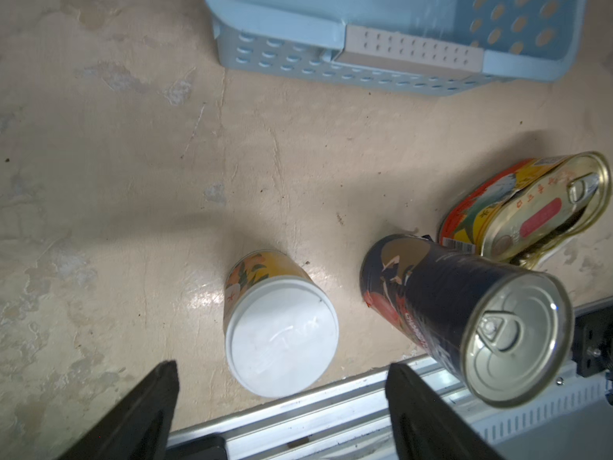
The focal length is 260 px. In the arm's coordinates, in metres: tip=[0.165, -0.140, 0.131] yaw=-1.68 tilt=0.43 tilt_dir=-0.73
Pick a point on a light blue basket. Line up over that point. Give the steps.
Light blue basket: at (311, 40)
Going straight down, the gripper lands at: (267, 322)
Gap right in the image: about 0.021 m
Gap up in the image: about 0.125 m
Image right, in the arm's axes = (cos(yaw), sin(yaw)) = (cos(-1.68), sin(-1.68)) = (-0.109, -0.994)
Image up, in the arm's axes = (-sin(yaw), cos(yaw)) = (0.994, -0.109)
Move = gap right * image right + gap up * image up = 0.021 * (-0.109, -0.994) + 0.125 * (0.994, -0.109) = (0.122, -0.034) m
New position = tip + move = (0.165, -0.140) + (0.122, -0.034) = (0.287, -0.174) m
Distance to move = sqrt(0.122^2 + (-0.034)^2) = 0.127 m
Lined up before the move (within 0.02 m)? 0.127 >= 0.02, so no
